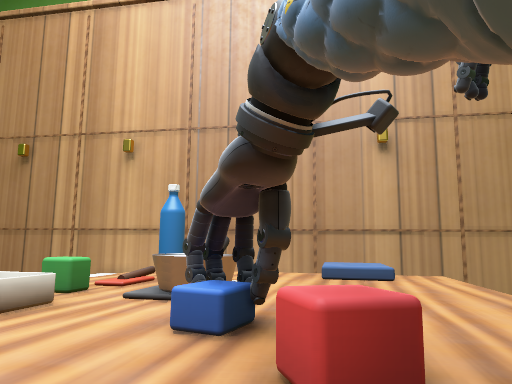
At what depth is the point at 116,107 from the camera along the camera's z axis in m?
1.811

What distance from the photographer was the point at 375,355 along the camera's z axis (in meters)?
0.172

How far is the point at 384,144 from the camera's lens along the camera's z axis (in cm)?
154.8

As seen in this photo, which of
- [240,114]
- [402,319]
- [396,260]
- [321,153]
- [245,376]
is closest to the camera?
[402,319]

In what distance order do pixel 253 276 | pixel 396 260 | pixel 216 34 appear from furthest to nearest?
pixel 216 34 > pixel 396 260 > pixel 253 276

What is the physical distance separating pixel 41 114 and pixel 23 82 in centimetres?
21.2

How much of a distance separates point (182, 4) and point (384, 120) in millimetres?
1762

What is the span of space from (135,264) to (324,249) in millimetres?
820

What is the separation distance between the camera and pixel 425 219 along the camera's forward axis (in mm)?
1479

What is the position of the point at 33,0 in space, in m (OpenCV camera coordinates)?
(-1.520, -1.308, 2.625)

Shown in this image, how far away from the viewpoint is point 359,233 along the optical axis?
151.9 centimetres

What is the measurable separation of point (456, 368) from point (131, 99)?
1805mm

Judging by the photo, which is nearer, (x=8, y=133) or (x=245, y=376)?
(x=245, y=376)

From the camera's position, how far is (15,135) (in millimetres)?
1900

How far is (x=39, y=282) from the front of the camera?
432 mm

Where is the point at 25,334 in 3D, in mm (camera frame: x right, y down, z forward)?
(-179, 111, 299)

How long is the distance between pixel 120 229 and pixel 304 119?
1.573 m

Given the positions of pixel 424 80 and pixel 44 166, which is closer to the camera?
pixel 424 80

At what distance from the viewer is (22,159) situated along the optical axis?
6.144 feet

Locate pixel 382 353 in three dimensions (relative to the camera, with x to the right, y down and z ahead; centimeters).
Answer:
(5.7, 7.3, 17.3)

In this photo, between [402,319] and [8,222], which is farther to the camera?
[8,222]

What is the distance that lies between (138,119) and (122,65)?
29.0cm

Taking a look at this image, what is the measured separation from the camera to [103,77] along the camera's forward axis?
1847 mm
